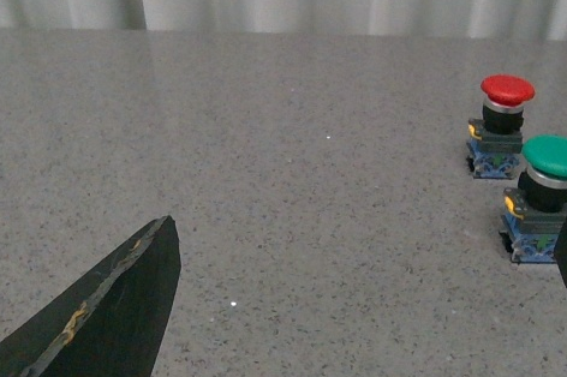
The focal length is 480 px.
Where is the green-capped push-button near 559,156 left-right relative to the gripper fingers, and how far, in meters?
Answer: right by 0.127 meters
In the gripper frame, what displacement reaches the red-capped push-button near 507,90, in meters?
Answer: right by 0.128 meters / down by 0.083 meters / forward by 0.233 meters
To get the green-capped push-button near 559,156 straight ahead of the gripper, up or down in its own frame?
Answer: down
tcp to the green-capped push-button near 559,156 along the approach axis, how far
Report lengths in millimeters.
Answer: 147 millimeters
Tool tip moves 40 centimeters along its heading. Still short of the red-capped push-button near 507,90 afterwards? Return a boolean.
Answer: false
